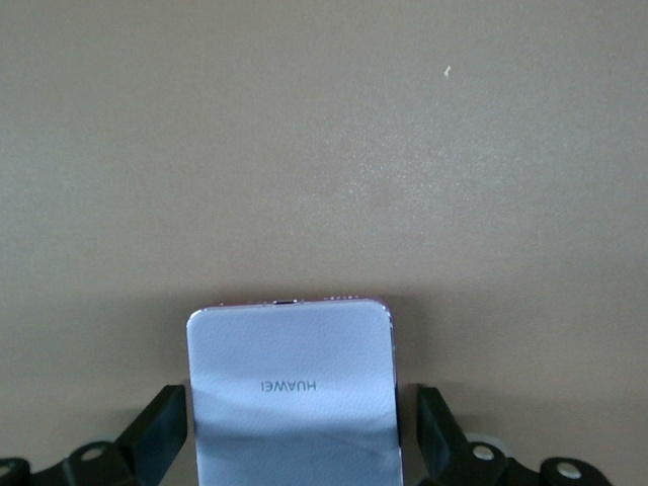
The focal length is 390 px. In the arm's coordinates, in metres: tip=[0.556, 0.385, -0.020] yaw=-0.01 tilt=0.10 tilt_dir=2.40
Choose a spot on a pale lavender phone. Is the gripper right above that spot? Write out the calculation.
Pale lavender phone: at (294, 376)
Going straight down, the gripper lands at: (302, 395)
Error right in the picture ≈ 0.002 m
Error up in the picture ≈ 0.019 m
Picture right, in the arm's axes = (cos(yaw), sin(yaw)) = (cos(-0.01), sin(-0.01)) = (1.000, -0.010)
Picture up, in the arm's axes = (-sin(yaw), cos(yaw)) = (0.010, 1.000)
Move = error right × picture right + error up × picture up = 0.002 × (1.000, -0.010) + 0.019 × (0.010, 1.000) = (0.002, 0.019) m
Goal = tip + move = (0.556, 0.385) + (0.002, 0.019) = (0.558, 0.404) m
Length of the move = √(0.002² + 0.019²) = 0.019 m
Lined up (within 0.02 m)? 0.019 < 0.02, so yes
